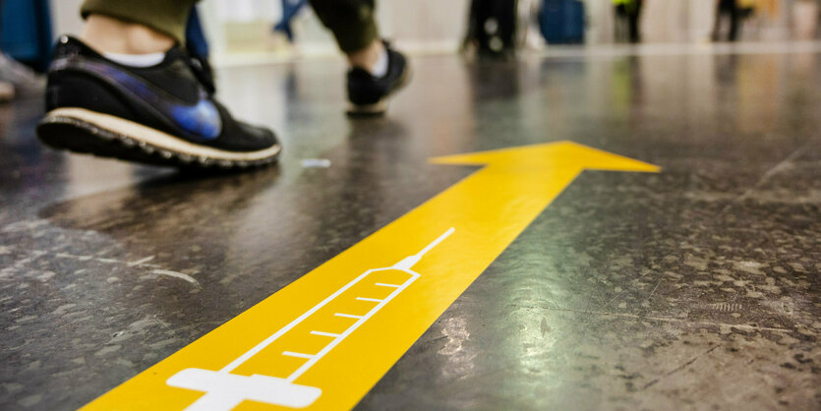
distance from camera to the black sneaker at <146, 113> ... 4.2 feet.
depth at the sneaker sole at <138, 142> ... 4.1 feet.
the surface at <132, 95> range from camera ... 4.1 feet.
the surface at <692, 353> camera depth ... 2.7 feet.
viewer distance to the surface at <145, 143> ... 4.2 feet.
